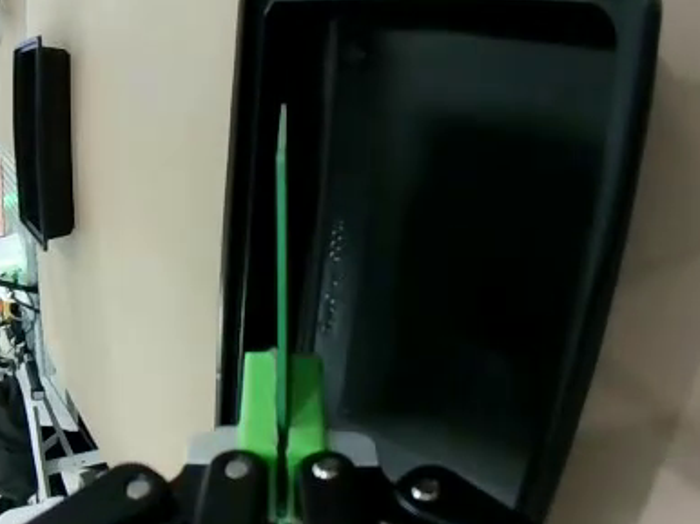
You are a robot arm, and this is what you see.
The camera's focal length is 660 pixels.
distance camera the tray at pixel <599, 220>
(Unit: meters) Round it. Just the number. 0.11
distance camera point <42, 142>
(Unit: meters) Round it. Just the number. 0.50
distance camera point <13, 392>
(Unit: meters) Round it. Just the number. 1.73
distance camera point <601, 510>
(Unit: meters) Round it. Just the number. 0.15
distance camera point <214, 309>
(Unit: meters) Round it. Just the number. 0.31
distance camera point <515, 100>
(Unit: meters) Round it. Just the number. 0.15
